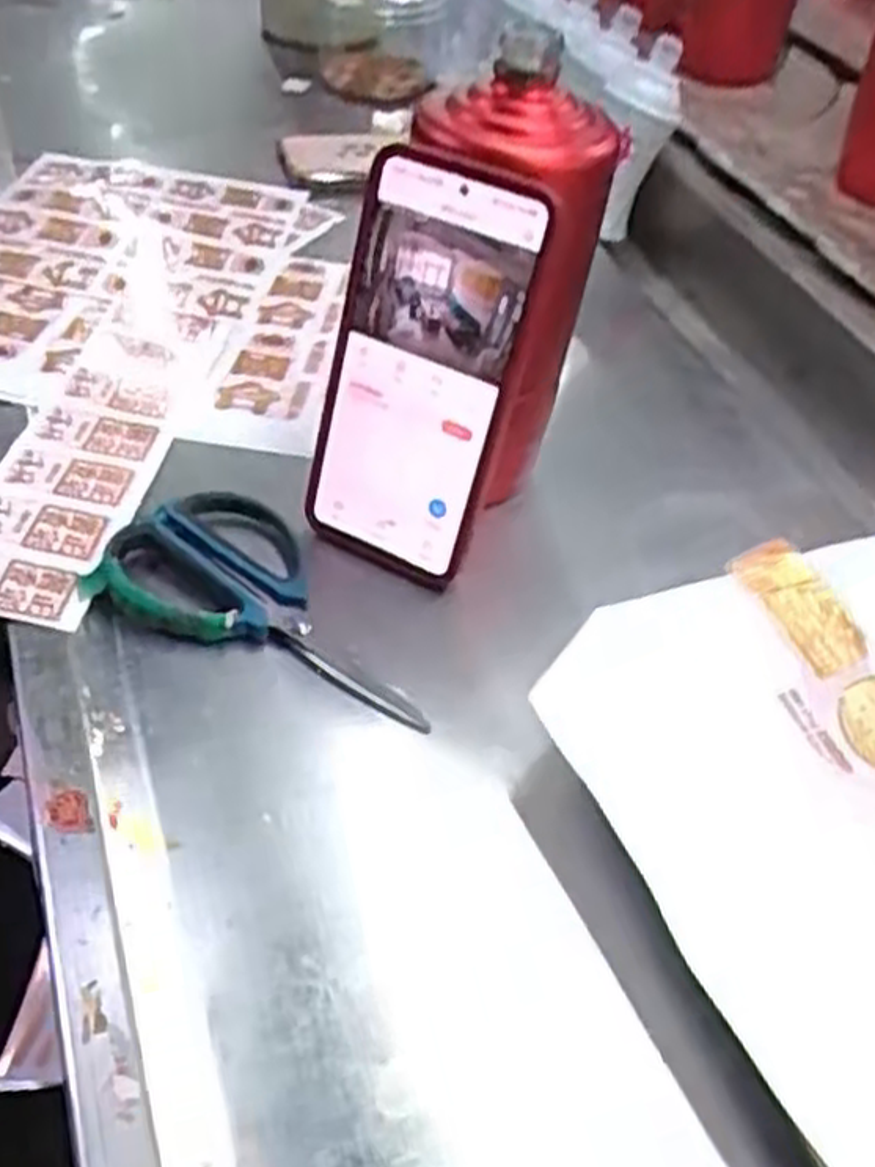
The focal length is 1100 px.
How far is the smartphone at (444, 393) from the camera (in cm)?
46.6
